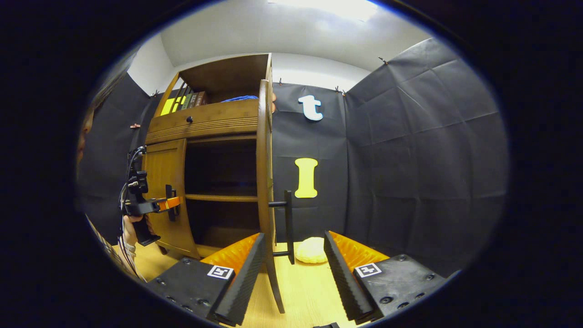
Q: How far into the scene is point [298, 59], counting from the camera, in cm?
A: Its depth is about 138.6 centimetres.
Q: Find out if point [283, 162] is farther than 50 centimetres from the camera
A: Yes
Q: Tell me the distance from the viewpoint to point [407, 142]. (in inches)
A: It's 22.3 inches away.
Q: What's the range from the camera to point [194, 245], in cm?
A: 38.2 centimetres from the camera.
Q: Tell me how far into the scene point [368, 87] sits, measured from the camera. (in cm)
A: Roughly 82.0 centimetres.
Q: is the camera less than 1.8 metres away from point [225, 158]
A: Yes
